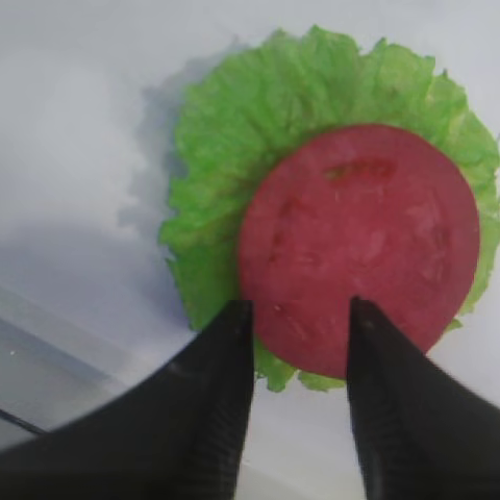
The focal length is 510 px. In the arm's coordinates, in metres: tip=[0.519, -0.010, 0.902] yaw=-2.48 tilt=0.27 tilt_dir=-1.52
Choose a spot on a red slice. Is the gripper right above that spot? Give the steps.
Red slice: pixel (381, 216)
Going straight down, the gripper lands at: (274, 275)
Offset right in the picture ≈ 0.025 m
Offset up in the picture ≈ 0.027 m
Picture right, in the arm's axes = (cos(yaw), sin(yaw)) = (cos(-2.48), sin(-2.48)) = (-0.789, -0.614)
Picture up, in the arm's axes = (-sin(yaw), cos(yaw)) = (0.614, -0.789)
Move = offset right * picture right + offset up * picture up = 0.025 * (-0.789, -0.614) + 0.027 * (0.614, -0.789) = (-0.003, -0.037) m
Goal = tip + move = (0.519, -0.010) + (-0.003, -0.037) = (0.516, -0.047) m
Length of the move = sqrt((-0.003)^2 + (-0.037)^2) = 0.037 m
Lined up (within 0.02 m)? 0.037 >= 0.02, so no
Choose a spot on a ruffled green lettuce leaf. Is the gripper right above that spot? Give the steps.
Ruffled green lettuce leaf: pixel (275, 94)
Going straight down, the gripper lands at: (274, 275)
Offset right in the picture ≈ -0.001 m
Offset up in the picture ≈ 0.062 m
Picture right, in the arm's axes = (cos(yaw), sin(yaw)) = (cos(-2.48), sin(-2.48)) = (-0.789, -0.614)
Picture up, in the arm's axes = (-sin(yaw), cos(yaw)) = (0.614, -0.789)
Move = offset right * picture right + offset up * picture up = -0.001 * (-0.789, -0.614) + 0.062 * (0.614, -0.789) = (0.039, -0.048) m
Goal = tip + move = (0.519, -0.010) + (0.039, -0.048) = (0.558, -0.058) m
Length of the move = sqrt(0.039^2 + (-0.048)^2) = 0.062 m
Lined up (within 0.02 m)? 0.062 >= 0.02, so no
